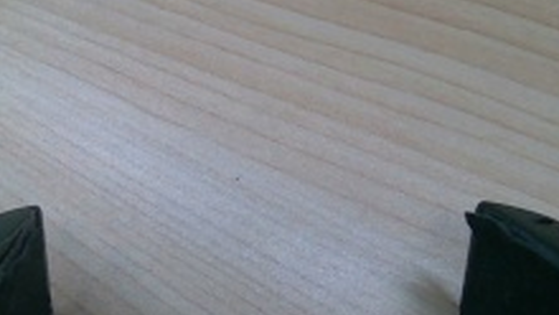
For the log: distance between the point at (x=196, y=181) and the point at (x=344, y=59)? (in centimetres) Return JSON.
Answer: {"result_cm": 5.1}
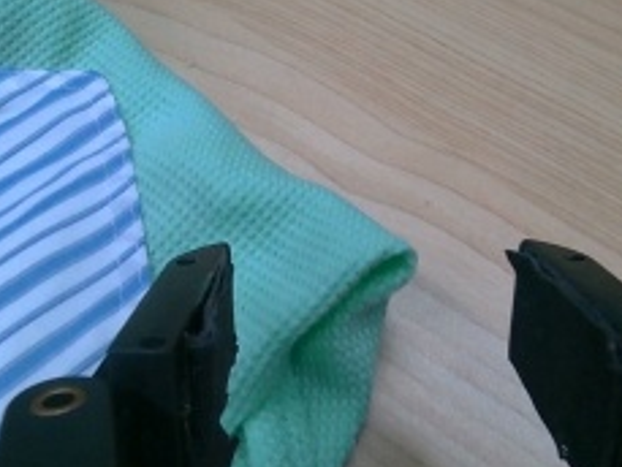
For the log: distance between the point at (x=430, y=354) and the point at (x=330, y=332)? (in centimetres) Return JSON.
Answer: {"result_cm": 3.0}
